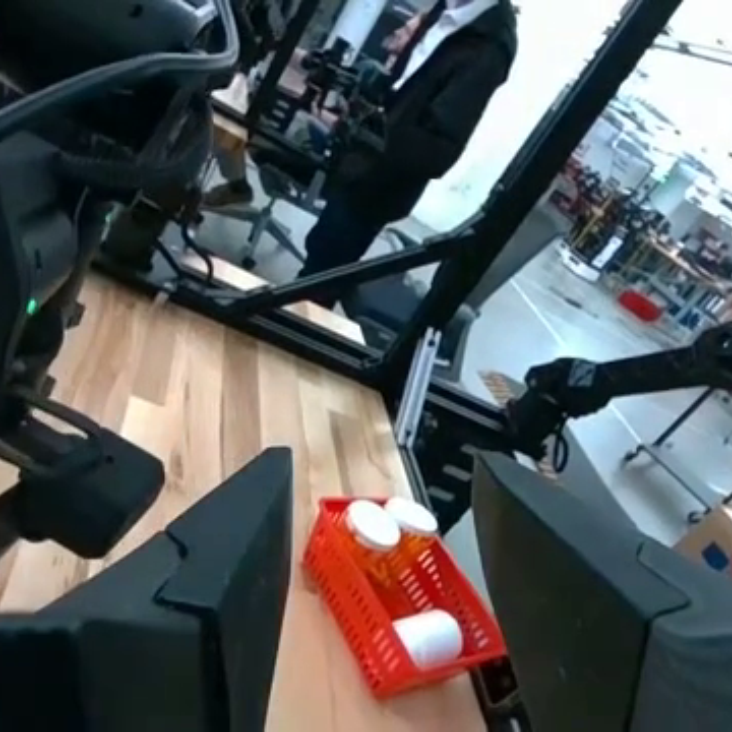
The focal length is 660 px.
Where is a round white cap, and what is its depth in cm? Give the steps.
Location: (375, 529)
Endpoints: (352, 502), (390, 548)
Size in the image = sqrt((390 - 352)**2 + (548 - 502)**2) = 60 px
True size ~ 4.5 cm
Depth = focal length * true size / size in the image = 660 * 4.5 / 60 = 49.5 cm
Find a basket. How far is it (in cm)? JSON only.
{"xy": [434, 588], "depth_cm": 54.4}
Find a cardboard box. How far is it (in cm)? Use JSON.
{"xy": [722, 531], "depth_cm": 312.9}
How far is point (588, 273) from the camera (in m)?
5.213
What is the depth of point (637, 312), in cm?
512.0
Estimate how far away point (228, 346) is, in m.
0.758
